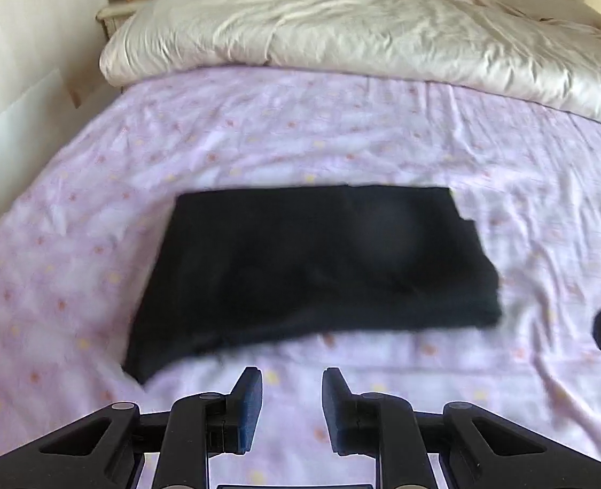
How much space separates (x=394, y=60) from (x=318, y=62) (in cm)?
13.9

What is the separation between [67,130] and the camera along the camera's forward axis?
4.912 feet

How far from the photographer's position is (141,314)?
301mm

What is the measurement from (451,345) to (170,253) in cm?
26.3

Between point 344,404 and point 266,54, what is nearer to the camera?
point 344,404

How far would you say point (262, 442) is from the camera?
0.263 metres

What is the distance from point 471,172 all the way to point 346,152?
0.549 feet

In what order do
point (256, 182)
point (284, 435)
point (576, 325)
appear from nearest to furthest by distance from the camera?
point (284, 435), point (576, 325), point (256, 182)

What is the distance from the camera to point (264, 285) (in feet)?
1.050

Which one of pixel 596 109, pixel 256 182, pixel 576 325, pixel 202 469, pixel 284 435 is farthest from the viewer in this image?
pixel 596 109

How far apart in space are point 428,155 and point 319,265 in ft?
0.875

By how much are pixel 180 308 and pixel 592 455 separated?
1.246 ft

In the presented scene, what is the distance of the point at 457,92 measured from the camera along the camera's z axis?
2.152 feet

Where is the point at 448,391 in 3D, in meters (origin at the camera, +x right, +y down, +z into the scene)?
(0.121, 0.118, 0.287)

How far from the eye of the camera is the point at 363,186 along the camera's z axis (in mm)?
404

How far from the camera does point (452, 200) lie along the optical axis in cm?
38.7

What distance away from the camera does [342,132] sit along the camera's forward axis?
0.540 meters

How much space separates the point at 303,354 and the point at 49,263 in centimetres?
30.1

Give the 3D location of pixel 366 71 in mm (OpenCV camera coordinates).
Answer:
(121, -323, 675)

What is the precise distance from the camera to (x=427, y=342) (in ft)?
1.034

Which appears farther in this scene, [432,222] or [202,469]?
[432,222]

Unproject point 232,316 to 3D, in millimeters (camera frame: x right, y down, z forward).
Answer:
(-53, 56, 300)
